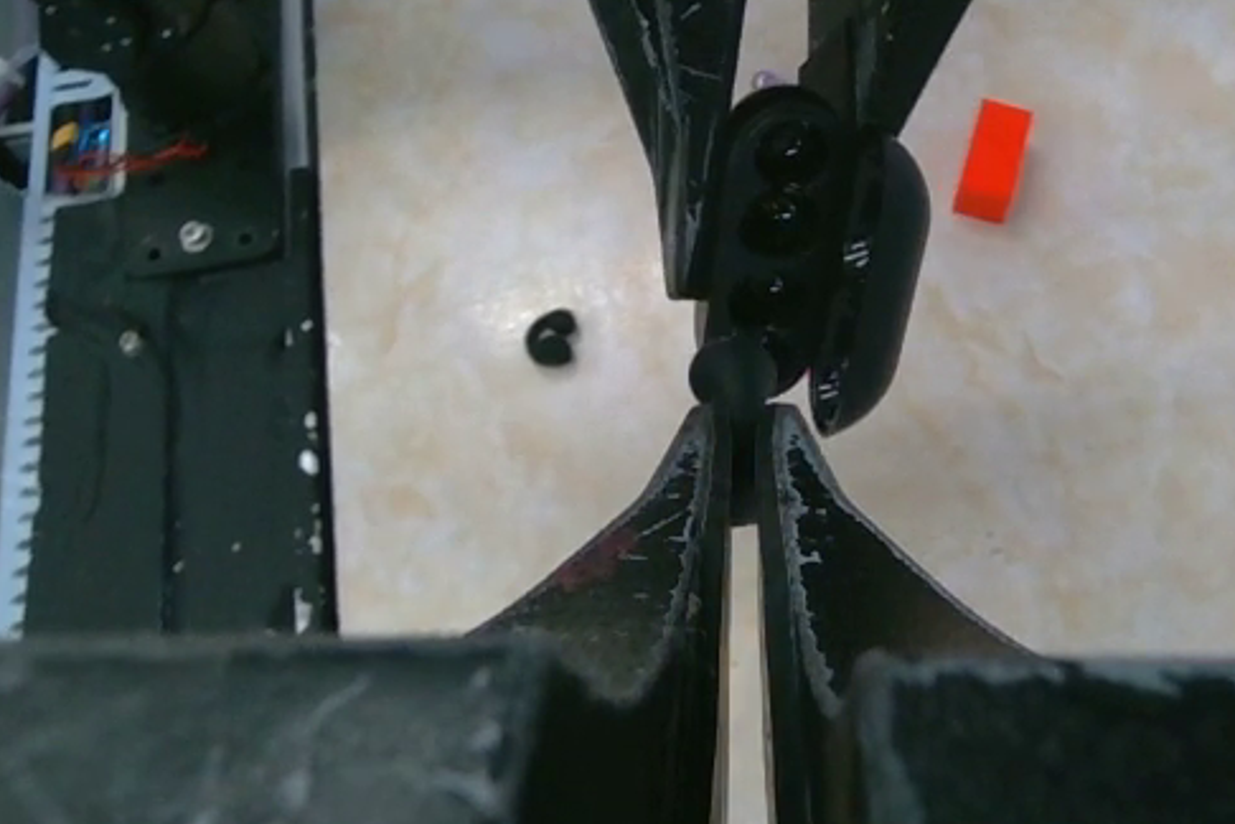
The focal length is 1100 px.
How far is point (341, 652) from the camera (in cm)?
3.4
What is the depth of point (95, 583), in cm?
43.5
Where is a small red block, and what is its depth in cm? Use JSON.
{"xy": [999, 120], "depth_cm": 50.7}
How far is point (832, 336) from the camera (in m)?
0.22
